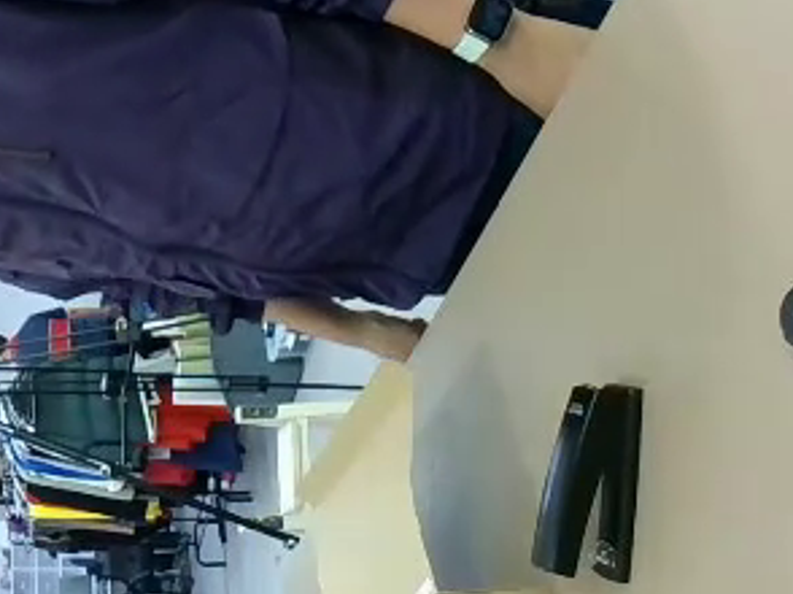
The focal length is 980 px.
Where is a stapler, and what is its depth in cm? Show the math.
Position in the image: (592, 481)
Edges: (545, 475), (634, 484)
Size in the image = √((634 - 545)² + (484 - 475)²) = 89 px
Real size ≈ 5.4 cm
Distance = focal length × real size / size in the image = 980 × 5.4 / 89 = 59.5 cm
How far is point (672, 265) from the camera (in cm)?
53.5
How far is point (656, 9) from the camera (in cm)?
53.6
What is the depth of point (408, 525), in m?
0.696
